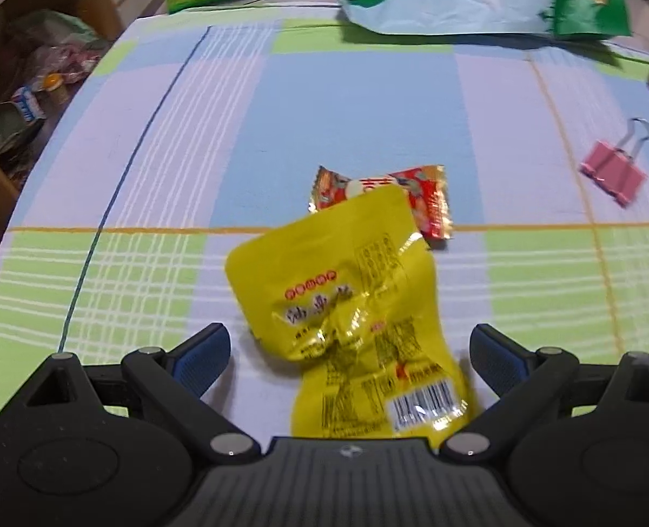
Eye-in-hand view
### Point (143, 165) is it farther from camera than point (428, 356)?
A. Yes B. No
A

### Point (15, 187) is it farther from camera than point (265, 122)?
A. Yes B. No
A

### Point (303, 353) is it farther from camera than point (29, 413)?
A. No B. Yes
B

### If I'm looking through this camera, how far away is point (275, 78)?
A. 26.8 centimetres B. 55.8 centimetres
A

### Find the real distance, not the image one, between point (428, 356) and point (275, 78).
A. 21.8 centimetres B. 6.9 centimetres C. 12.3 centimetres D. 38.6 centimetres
A

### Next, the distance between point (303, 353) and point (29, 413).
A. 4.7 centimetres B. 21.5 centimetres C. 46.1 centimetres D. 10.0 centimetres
D

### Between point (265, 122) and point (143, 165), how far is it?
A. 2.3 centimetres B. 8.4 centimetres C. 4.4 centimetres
B

